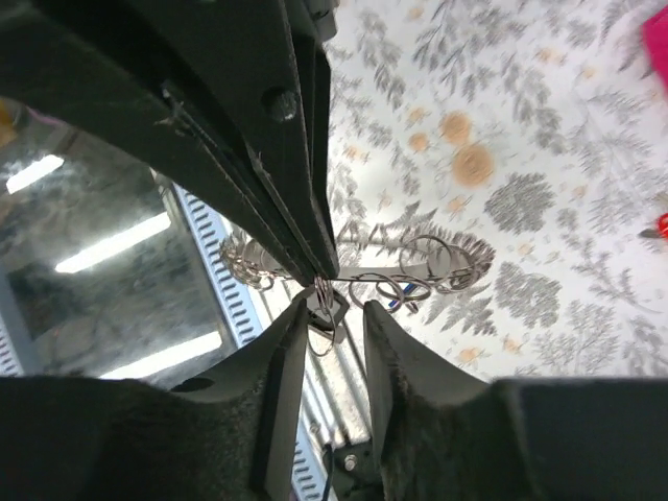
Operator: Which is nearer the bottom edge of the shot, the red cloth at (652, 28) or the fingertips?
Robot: the fingertips
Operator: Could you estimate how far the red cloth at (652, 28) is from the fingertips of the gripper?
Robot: 15.0 in
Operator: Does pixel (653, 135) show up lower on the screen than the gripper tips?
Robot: no
